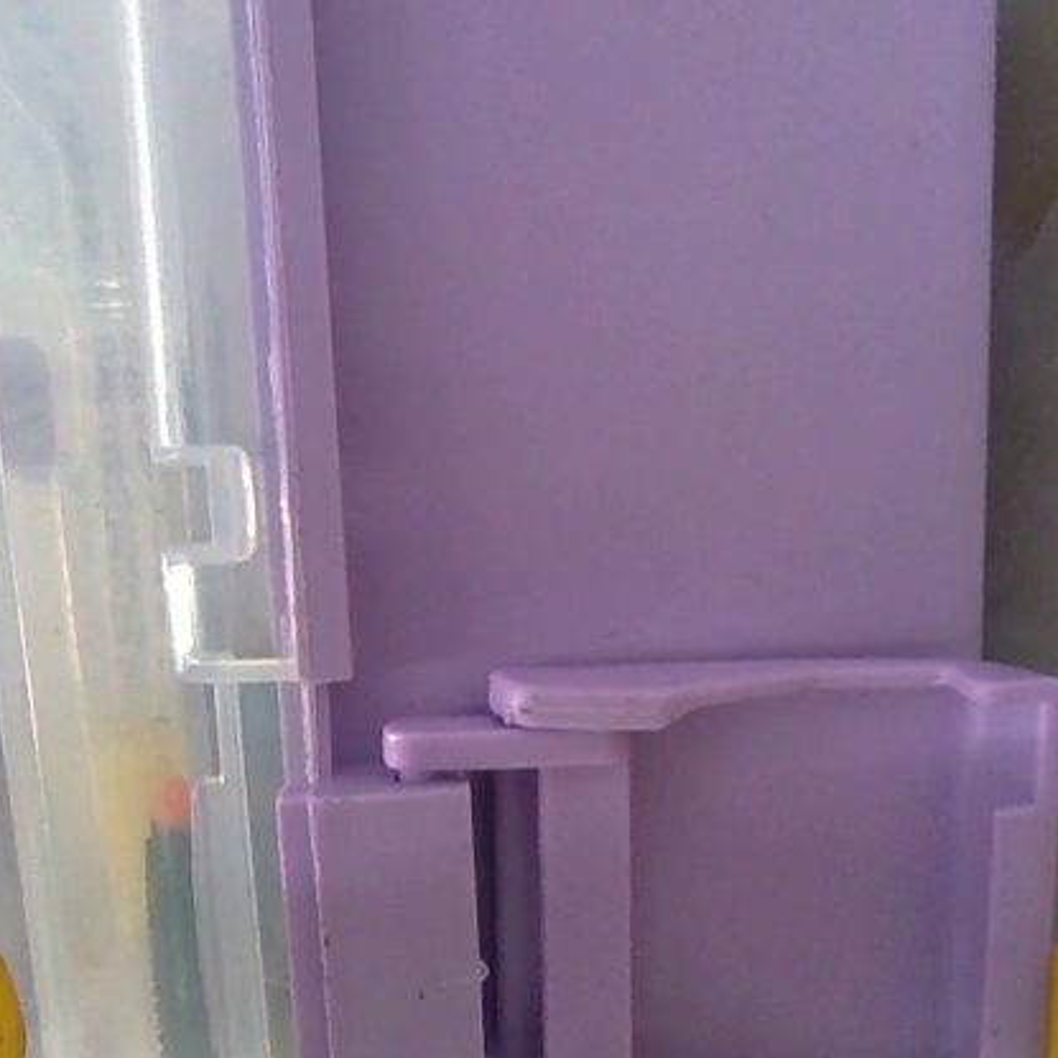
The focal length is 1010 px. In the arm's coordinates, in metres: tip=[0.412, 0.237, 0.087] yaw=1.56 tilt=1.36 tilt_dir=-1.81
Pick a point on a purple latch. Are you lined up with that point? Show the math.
Purple latch: pixel (763, 921)
Going straight down, the gripper lands at: (514, 1001)
Offset right in the image ≈ 0.007 m
Offset up in the image ≈ 0.009 m
Image right, in the arm's axes = (cos(yaw), sin(yaw)) = (cos(1.56), sin(1.56)) = (0.011, 1.000)
Image up, in the arm's axes = (-sin(yaw), cos(yaw)) = (-1.000, 0.011)
Move = offset right · image right + offset up · image up = 0.007 · (0.011, 1.000) + 0.009 · (-1.000, 0.011) = (-0.009, 0.007) m
Goal = tip + move = (0.412, 0.237) + (-0.009, 0.007) = (0.403, 0.244) m
Distance to move = √((-0.009)² + 0.007²) = 0.011 m
Lined up (within 0.02 m)? 0.011 < 0.02, so yes
